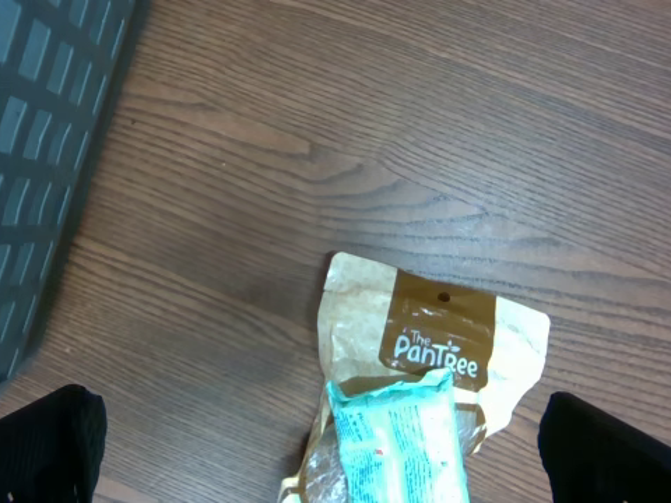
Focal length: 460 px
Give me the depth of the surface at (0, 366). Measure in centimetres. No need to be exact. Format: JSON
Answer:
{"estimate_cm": 26}
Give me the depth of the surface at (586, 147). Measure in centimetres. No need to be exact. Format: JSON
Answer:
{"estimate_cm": 32}
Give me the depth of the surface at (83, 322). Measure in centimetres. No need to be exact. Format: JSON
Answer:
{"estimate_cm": 32}
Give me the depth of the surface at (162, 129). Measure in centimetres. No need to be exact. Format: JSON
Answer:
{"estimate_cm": 32}
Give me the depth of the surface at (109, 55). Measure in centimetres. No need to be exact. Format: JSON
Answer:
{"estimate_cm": 27}
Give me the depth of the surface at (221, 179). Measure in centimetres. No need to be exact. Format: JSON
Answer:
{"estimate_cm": 32}
